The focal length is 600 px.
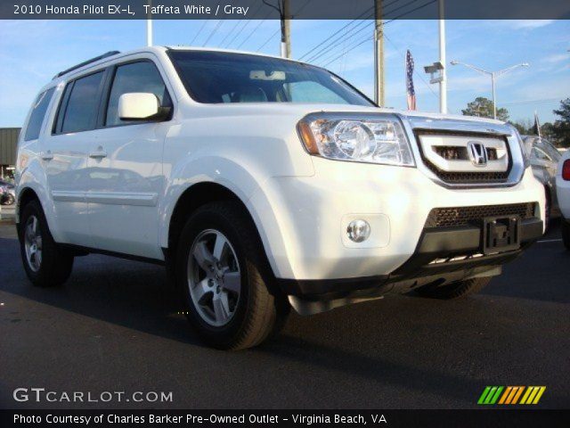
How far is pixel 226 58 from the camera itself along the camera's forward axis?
4.53m

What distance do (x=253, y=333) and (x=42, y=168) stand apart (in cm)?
312

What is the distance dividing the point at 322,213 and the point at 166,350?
1392 mm

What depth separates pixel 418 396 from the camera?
284cm

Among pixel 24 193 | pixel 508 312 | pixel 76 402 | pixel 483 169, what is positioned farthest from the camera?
pixel 24 193

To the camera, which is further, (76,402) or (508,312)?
(508,312)

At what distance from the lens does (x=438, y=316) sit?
4.31 meters

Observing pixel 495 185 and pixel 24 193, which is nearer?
pixel 495 185

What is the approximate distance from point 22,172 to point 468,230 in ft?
14.8

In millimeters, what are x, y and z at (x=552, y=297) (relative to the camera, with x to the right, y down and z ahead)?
(2137, 665, 4812)

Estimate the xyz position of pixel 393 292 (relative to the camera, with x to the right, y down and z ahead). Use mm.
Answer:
(617, 449, 3436)

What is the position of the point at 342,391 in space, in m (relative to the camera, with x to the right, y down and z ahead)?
(0.28, 0.86, 2.91)

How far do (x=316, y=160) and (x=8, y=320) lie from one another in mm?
2863

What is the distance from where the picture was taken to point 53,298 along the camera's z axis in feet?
17.5

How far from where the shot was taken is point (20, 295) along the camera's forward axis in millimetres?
5457

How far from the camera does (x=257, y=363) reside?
3.36 meters

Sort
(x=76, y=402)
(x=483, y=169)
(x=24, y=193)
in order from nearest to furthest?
(x=76, y=402) → (x=483, y=169) → (x=24, y=193)

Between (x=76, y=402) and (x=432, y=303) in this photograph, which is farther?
(x=432, y=303)

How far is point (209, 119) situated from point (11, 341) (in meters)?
1.95

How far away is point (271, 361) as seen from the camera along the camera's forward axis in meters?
3.39

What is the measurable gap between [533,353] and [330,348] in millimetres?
1148

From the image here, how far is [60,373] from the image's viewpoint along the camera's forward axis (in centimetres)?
327

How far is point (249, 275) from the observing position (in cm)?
328
